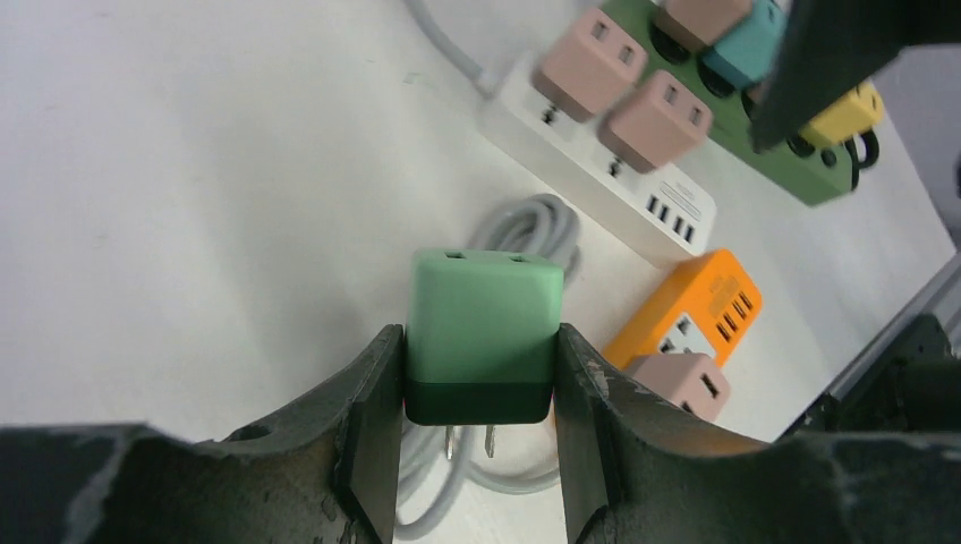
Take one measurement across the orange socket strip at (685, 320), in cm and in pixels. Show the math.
Actual span ~ 5.6 cm
Edge pixels: (654, 293), (727, 357)
Span in pixels = sqrt((727 - 654)**2 + (357 - 293)**2) = 97 px
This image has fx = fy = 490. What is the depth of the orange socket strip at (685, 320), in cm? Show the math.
Depth = focal length * actual span / span in pixels = 490 * 5.6 / 97 = 28.3 cm
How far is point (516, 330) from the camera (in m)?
0.127
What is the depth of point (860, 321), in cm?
40.9
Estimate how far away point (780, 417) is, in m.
0.342
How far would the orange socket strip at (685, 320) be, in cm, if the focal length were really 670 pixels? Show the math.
Depth = focal length * actual span / span in pixels = 670 * 5.6 / 97 = 38.7 cm
